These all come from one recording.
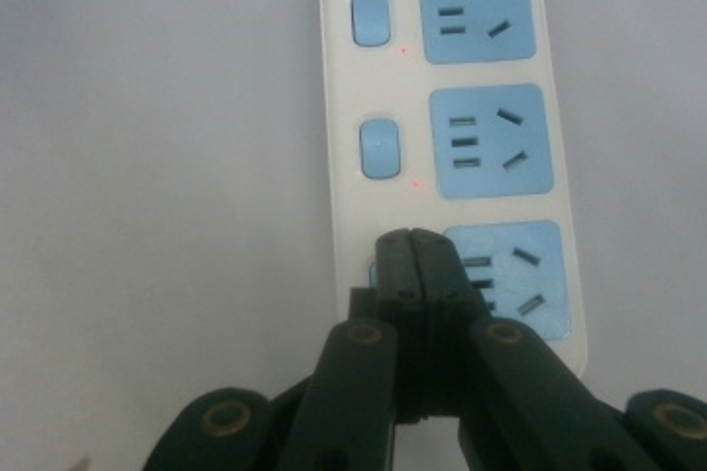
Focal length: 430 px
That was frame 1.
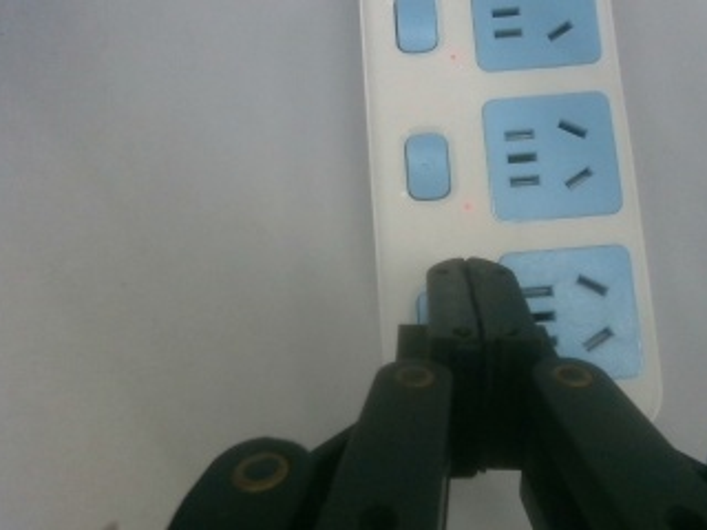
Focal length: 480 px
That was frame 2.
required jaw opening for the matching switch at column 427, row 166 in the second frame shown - 1.1 cm
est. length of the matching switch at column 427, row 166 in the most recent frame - 1.9 cm
